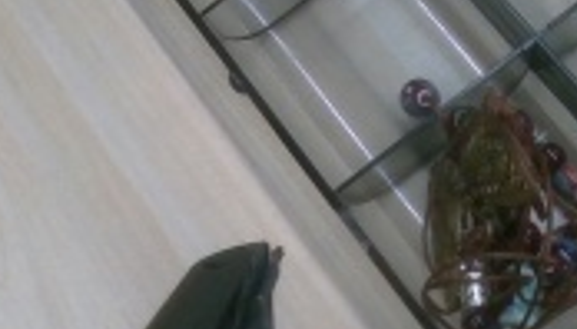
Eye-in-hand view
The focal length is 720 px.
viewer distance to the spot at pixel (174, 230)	8.2 inches.
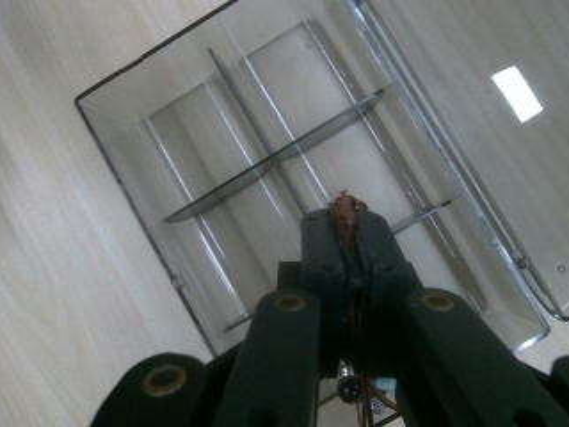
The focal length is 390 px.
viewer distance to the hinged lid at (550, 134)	7.4 inches.
